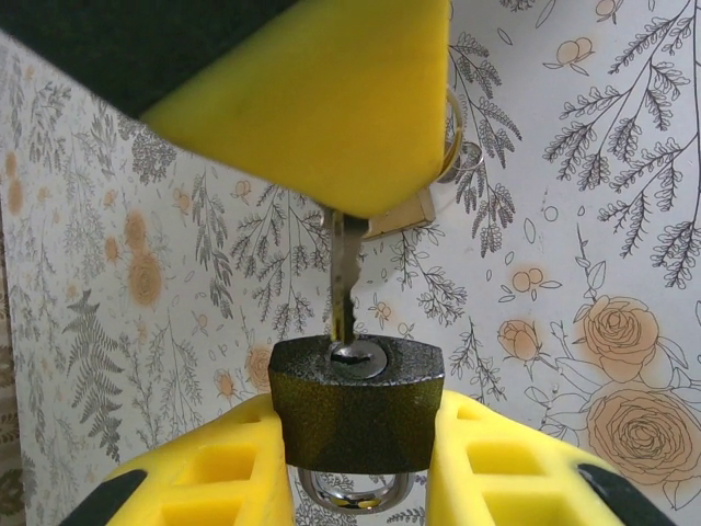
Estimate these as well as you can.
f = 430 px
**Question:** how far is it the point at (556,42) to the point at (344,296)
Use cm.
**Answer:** 17.3 centimeters

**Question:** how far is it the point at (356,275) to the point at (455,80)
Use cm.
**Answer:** 16.8 centimeters

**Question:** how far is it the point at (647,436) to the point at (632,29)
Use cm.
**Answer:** 16.2 centimeters

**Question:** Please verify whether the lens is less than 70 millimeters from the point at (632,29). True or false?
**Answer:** false

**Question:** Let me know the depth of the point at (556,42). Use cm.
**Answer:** 18.3 centimeters

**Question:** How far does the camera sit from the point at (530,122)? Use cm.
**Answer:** 18.9 centimeters

